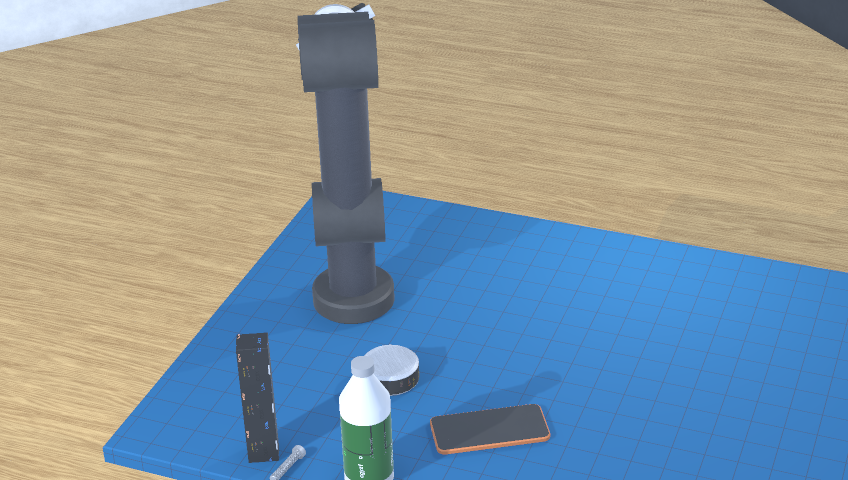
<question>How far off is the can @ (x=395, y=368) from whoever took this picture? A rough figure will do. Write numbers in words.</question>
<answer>two hundred twenty-nine centimetres</answer>
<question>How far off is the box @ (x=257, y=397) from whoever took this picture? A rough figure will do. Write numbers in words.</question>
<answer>two hundred eleven centimetres</answer>
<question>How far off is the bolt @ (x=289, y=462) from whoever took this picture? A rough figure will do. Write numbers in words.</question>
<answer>two hundred fifteen centimetres</answer>
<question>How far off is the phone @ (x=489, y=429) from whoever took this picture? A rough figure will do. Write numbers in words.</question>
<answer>two hundred twenty-one centimetres</answer>
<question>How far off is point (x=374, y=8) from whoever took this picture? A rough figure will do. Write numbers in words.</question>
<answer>five hundred thirty-nine centimetres</answer>
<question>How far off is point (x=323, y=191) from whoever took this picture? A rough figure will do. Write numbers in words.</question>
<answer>two hundred thirty-six centimetres</answer>
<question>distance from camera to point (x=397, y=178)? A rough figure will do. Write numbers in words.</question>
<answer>four hundred forty-three centimetres</answer>
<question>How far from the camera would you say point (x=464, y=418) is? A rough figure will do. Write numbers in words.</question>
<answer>two hundred twenty-three centimetres</answer>
